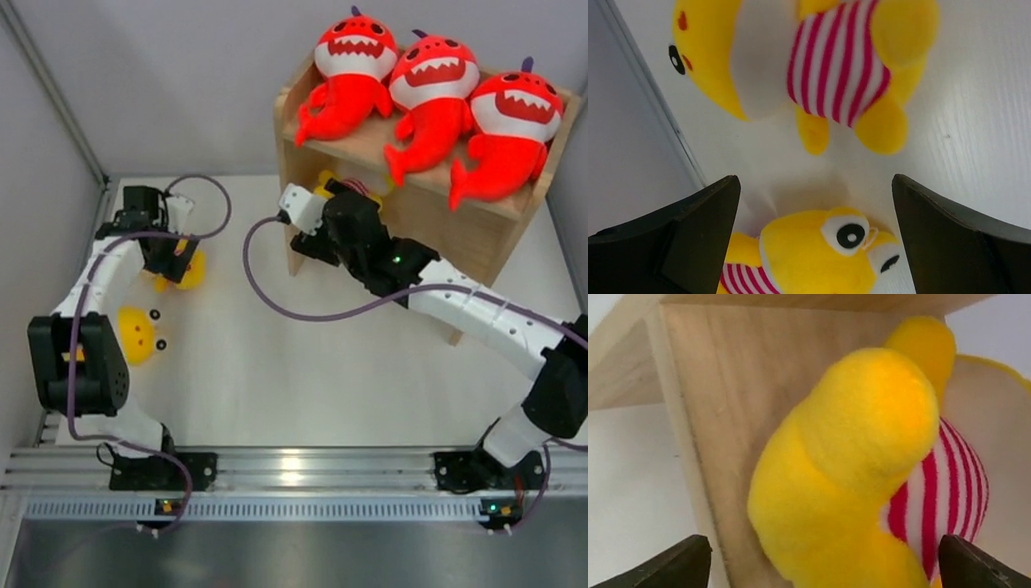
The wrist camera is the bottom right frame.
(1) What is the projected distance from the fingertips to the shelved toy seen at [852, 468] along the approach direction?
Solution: 1.3 centimeters.
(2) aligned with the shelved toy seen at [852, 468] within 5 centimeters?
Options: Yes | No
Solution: Yes
